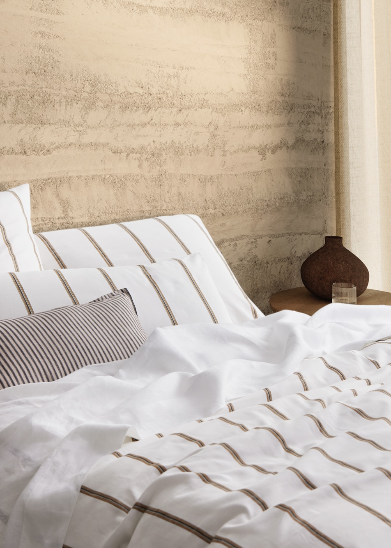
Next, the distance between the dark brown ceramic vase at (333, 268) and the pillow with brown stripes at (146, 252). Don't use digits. Seventy-seven centimetres.
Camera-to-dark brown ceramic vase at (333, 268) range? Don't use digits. Two hundred ninety-four centimetres.
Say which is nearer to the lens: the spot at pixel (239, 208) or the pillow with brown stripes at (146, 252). The pillow with brown stripes at (146, 252).
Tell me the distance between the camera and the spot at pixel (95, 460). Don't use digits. One hundred sixty-three centimetres.
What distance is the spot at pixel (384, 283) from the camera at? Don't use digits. Three hundred twenty-nine centimetres.
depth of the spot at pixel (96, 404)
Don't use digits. One hundred eighty centimetres.
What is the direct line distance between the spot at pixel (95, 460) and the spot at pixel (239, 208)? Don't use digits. One hundred fifty-nine centimetres.
